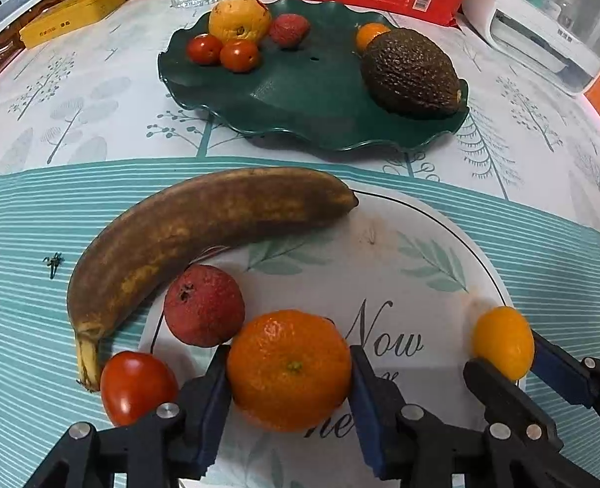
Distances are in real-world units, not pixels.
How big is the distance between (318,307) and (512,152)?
0.221 meters

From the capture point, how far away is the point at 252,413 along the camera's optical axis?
0.090 meters

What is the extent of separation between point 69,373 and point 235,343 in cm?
9.5

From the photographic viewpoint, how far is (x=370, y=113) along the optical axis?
0.626 ft

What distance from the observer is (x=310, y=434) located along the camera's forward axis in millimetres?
110

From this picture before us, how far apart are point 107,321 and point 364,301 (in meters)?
0.115

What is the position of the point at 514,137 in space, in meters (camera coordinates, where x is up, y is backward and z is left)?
(0.106, -0.222, -0.201)

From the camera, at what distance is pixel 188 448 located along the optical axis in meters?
0.061

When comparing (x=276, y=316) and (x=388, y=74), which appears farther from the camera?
(x=388, y=74)

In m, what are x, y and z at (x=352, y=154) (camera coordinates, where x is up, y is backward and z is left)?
(0.055, -0.181, -0.032)

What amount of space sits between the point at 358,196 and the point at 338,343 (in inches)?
3.59

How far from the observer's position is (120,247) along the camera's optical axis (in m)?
0.107

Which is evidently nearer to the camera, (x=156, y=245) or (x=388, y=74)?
(x=156, y=245)

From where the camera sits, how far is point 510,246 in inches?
6.48

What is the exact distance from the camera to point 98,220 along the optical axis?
146 mm

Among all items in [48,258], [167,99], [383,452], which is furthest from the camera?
[167,99]

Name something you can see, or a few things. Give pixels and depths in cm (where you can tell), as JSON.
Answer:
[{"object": "avocado", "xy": [409, 73], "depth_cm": 15.8}, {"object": "round orange mandarin", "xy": [289, 370], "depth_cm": 8.9}, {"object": "brown overripe banana", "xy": [198, 234], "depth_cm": 11.7}, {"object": "small orange", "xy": [371, 34]}, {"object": "dark green wavy plate", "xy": [312, 89], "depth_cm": 19.9}, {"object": "red lychee-like fruit", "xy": [204, 305], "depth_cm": 10.5}]

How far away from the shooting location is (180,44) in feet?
0.644
